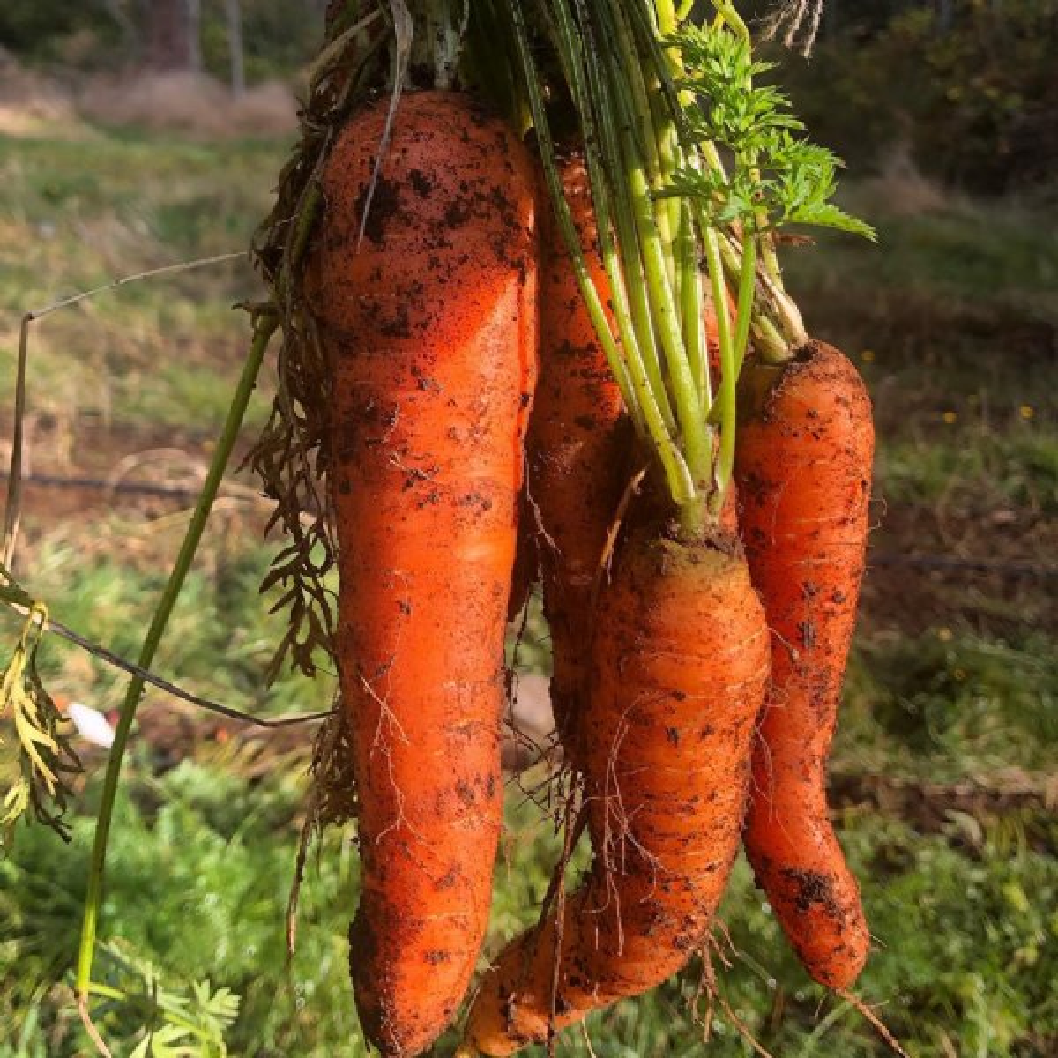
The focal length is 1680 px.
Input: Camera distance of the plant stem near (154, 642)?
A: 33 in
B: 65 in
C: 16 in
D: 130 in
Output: C
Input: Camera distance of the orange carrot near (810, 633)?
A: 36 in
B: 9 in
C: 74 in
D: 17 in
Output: D
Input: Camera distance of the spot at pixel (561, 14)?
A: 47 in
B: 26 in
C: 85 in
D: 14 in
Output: D
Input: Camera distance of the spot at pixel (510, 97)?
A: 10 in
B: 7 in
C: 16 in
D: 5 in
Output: C
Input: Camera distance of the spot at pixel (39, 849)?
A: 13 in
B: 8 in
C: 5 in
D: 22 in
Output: D
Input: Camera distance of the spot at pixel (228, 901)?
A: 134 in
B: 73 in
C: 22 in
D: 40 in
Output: C
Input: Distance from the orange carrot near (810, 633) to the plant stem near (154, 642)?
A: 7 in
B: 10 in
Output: A
